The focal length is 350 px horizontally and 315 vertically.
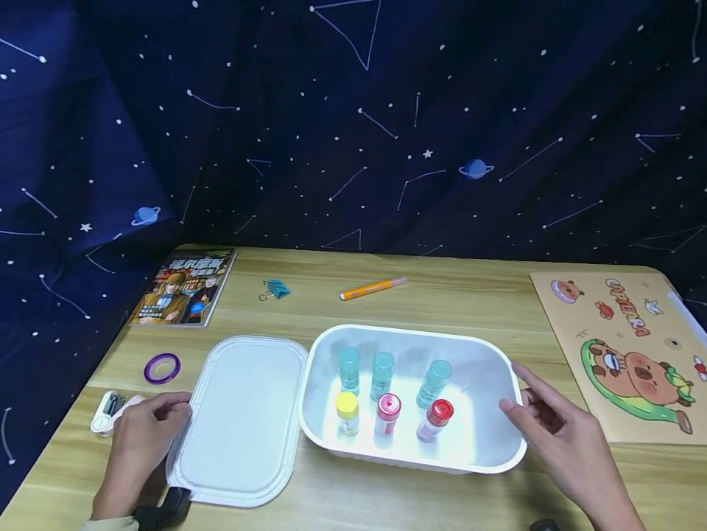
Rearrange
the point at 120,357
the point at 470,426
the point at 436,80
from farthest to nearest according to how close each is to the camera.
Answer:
the point at 120,357, the point at 470,426, the point at 436,80

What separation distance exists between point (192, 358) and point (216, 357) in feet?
0.18

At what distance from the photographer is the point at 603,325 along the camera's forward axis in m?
0.60

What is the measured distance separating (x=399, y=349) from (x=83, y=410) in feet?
1.56

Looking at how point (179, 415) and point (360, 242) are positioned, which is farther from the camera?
point (360, 242)

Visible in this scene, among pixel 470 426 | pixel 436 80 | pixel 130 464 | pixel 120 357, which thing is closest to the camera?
pixel 130 464

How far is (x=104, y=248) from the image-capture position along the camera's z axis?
1.886 ft

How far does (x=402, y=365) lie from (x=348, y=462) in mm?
158

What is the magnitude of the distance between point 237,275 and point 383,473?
0.45m

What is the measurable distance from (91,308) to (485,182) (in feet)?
2.09

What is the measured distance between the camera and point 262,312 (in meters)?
0.62

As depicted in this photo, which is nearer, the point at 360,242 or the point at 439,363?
the point at 439,363

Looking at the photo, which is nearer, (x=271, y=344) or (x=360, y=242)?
(x=271, y=344)

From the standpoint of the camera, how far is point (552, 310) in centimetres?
63.0

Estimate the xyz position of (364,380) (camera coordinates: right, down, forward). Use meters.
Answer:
(0.016, 0.187, 0.507)

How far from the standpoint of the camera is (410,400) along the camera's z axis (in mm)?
515

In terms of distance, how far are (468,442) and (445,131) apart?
480 millimetres

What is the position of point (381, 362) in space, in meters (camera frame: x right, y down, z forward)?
(0.034, 0.134, 0.434)

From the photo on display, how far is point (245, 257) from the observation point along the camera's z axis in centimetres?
71.7

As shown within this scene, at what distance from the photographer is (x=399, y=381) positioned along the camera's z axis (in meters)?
0.53

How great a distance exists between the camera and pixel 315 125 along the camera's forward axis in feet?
1.54

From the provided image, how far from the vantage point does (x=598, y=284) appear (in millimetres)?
666

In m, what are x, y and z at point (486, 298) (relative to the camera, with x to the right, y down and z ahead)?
(0.242, 0.068, 0.641)
